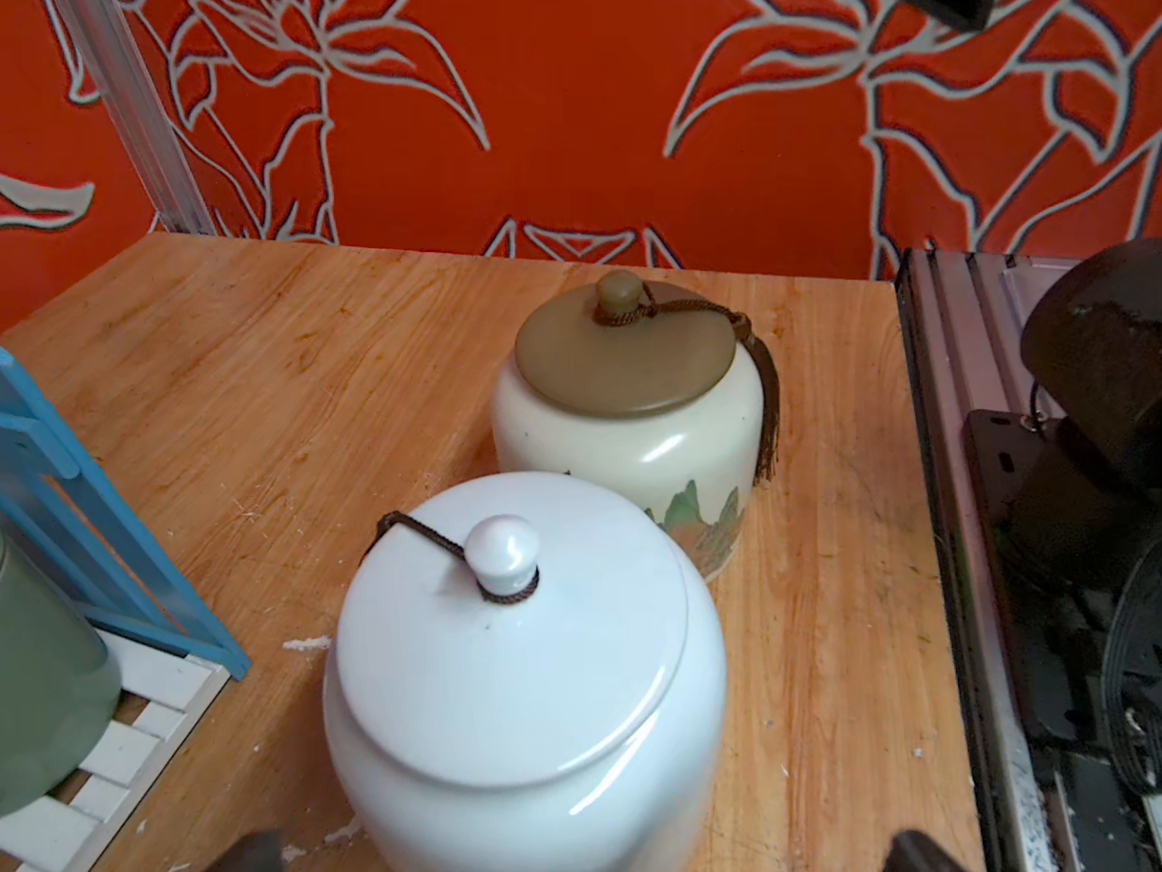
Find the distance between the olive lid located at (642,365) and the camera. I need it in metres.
Approximately 0.265 m
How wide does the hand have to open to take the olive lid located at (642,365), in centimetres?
Approximately 9.3 cm
